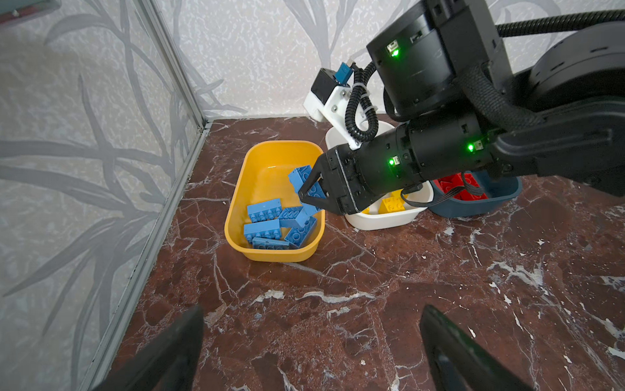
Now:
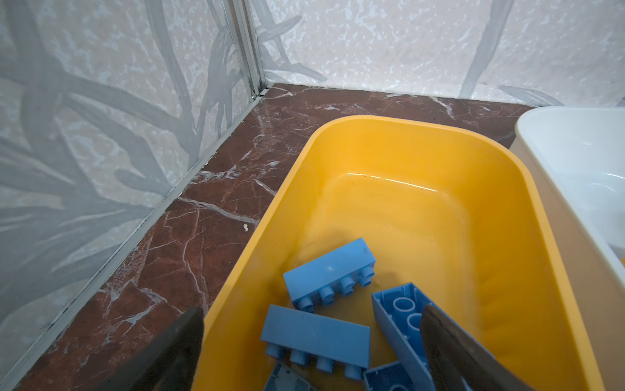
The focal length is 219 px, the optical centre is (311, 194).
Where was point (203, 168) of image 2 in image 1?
[189, 181]
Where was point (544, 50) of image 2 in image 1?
hidden
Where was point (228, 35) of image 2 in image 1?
[176, 95]
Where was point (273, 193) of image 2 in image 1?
[233, 184]
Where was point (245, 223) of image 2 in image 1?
[223, 201]
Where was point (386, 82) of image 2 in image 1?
[283, 109]
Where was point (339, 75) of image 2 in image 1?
[254, 108]
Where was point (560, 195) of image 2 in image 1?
hidden
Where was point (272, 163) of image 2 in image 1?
[228, 170]
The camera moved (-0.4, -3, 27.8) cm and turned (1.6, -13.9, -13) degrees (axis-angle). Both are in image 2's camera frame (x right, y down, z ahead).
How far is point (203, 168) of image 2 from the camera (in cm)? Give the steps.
In image 1: (189, 181)
Lens distortion: small
Corrected for the turn = (189, 181) rotated by (-1.6, 13.9, 13) degrees = (256, 169)
Disparity in x = 256 - 203 = 53 px
Pixels from centre = 256 - 311 = -55 px
Depth = (focal length × move right - pixels from centre × move ahead) / disparity = (219 × (-0.4) - (-55) × 27.8) / 53 = (-87.6 - (-1529)) / 53 = 1441.4 / 53 = 27.2 cm
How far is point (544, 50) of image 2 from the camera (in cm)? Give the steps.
In image 1: hidden, so can't triangulate
Estimated depth ≈ 30.8 cm
